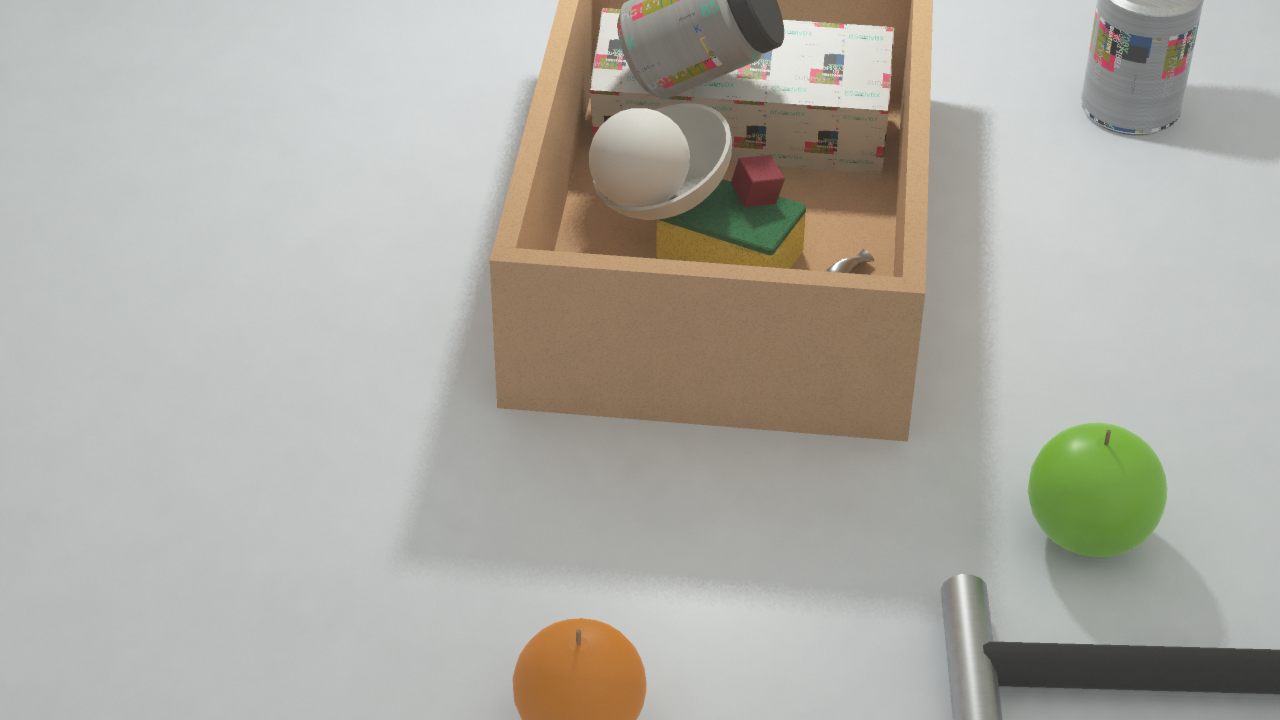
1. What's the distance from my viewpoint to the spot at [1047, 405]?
Roughly 1.39m from the viewpoint.
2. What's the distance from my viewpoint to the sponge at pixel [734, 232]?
Roughly 1.46m from the viewpoint.
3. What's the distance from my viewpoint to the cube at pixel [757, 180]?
Roughly 1.46m from the viewpoint.
